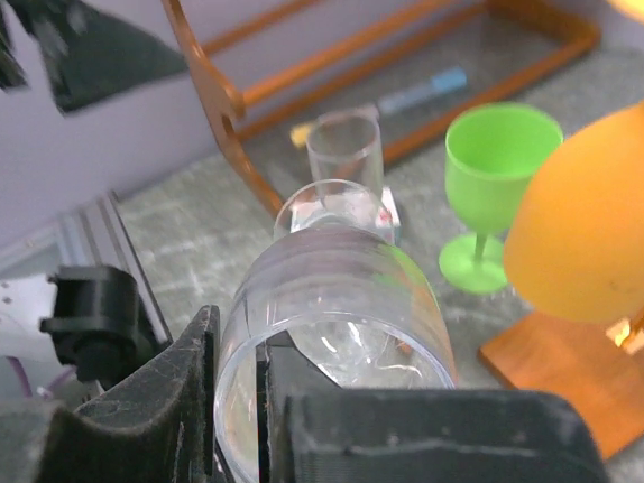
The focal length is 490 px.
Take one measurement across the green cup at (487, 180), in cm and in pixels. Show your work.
True size ≈ 18.5 cm
Edges: (448, 281), (517, 103)
Size in pixels = √((517 − 448)² + (281 − 103)²) = 191 px
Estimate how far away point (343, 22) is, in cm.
63.0
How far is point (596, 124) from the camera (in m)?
0.22
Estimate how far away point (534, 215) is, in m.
0.25
